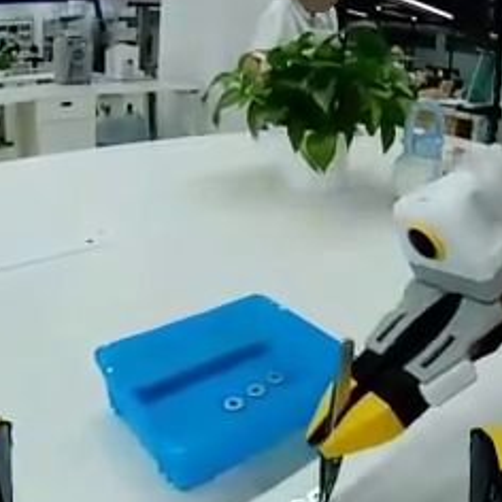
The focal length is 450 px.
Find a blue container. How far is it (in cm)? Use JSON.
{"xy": [218, 383], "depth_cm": 35.8}
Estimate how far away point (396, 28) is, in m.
5.010
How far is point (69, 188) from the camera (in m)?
0.831
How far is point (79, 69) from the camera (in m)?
3.210
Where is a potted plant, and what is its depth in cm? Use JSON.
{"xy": [328, 90], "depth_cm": 71.5}
